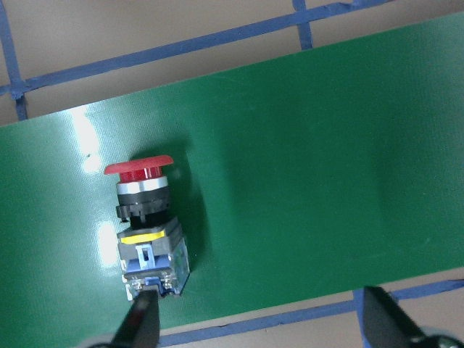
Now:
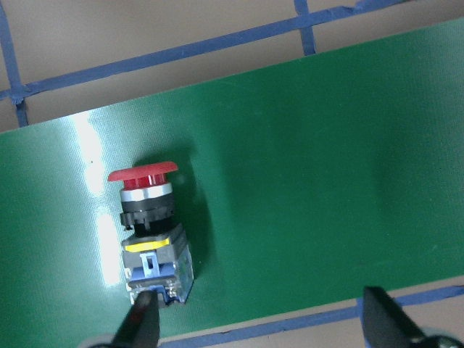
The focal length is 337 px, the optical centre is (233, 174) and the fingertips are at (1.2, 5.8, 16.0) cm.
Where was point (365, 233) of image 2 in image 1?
[359, 226]
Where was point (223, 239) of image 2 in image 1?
[218, 232]
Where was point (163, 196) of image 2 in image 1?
[159, 189]
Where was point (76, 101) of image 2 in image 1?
[75, 96]
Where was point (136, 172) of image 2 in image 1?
[132, 165]
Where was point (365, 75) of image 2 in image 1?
[360, 68]
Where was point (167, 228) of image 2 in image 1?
[162, 220]
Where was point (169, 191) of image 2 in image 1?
[164, 184]
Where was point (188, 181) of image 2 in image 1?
[184, 175]
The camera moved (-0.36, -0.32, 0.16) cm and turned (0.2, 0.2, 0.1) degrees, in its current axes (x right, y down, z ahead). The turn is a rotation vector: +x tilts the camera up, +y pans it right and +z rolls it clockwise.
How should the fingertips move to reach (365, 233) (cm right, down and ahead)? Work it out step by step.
Same point in image 1: (359, 226)
Lens distortion: small
Without the rotation = (359, 226) rotated by (-0.2, -0.2, -0.1) degrees = (358, 227)
Shift in x = 358 - 365 = -7 px, too small to triangulate
Estimated depth: about 20.7 cm
Right of the camera = (x - centre x) * depth / focal length = (365 - 233) * 20.7 / 337 = 8.1 cm
Down from the camera = (y - centre y) * depth / focal length = (233 - 174) * 20.7 / 337 = 3.6 cm
From the fingertips = (right, down, depth) - fingertips = (8.1, 3.6, 20.7) - (1.2, 5.8, 16.0) = (6.9, -2.2, 4.7) cm
Between the fingers? no
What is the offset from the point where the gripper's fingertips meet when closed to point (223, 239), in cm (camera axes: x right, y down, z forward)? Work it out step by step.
Same point in image 1: (218, 232)
Lens distortion: small
Without the rotation = (218, 232) rotated by (-0.2, -0.2, -0.1) degrees = (217, 233)
Shift in x = 217 - 223 = -6 px, too small to triangulate
Estimated depth: about 21.3 cm
Right of the camera = (x - centre x) * depth / focal length = (223 - 233) * 21.3 / 337 = -0.6 cm
Down from the camera = (y - centre y) * depth / focal length = (239 - 174) * 21.3 / 337 = 4.1 cm
From the fingertips = (right, down, depth) - fingertips = (-0.6, 4.1, 21.3) - (1.2, 5.8, 16.0) = (-1.8, -1.7, 5.3) cm
Between the fingers? no
